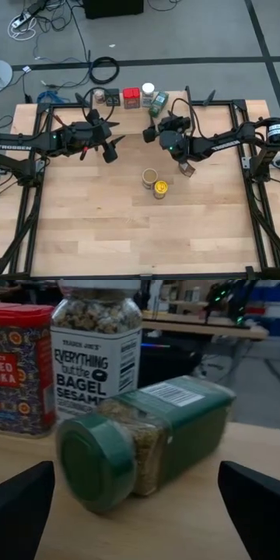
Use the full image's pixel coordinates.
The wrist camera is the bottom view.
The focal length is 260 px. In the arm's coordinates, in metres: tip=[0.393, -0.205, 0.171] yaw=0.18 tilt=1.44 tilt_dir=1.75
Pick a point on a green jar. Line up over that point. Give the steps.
Green jar: at (145, 437)
Where the gripper would land: (135, 485)
Gap right in the image ≈ 0.005 m
Gap up in the image ≈ 0.014 m
Image right, in the arm's axes = (cos(yaw), sin(yaw)) = (cos(0.18), sin(0.18)) = (0.984, 0.179)
Image up, in the arm's axes = (-sin(yaw), cos(yaw)) = (-0.179, 0.984)
Move = gap right × image right + gap up × image up = 0.005 × (0.984, 0.179) + 0.014 × (-0.179, 0.984) = (0.002, 0.015) m
New position = tip + move = (0.393, -0.205) + (0.002, 0.015) = (0.395, -0.190) m
Length of the move = √(0.002² + 0.015²) = 0.015 m
Lined up already (within 0.02 m)? 0.015 < 0.02, so yes
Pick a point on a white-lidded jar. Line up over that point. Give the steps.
White-lidded jar: at (95, 348)
Where the gripper would land: (135, 485)
Gap right in the image ≈ -0.018 m
Gap up in the image ≈ 0.051 m
Image right, in the arm's axes = (cos(yaw), sin(yaw)) = (cos(0.18), sin(0.18)) = (0.984, 0.179)
Image up, in the arm's axes = (-sin(yaw), cos(yaw)) = (-0.179, 0.984)
Move = gap right × image right + gap up × image up = -0.018 × (0.984, 0.179) + 0.051 × (-0.179, 0.984) = (-0.027, 0.047) m
New position = tip + move = (0.393, -0.205) + (-0.027, 0.047) = (0.366, -0.158) m
Length of the move = √((-0.027)² + 0.047²) = 0.054 m
Lined up already (within 0.02 m)? 0.054 ≥ 0.02, so no
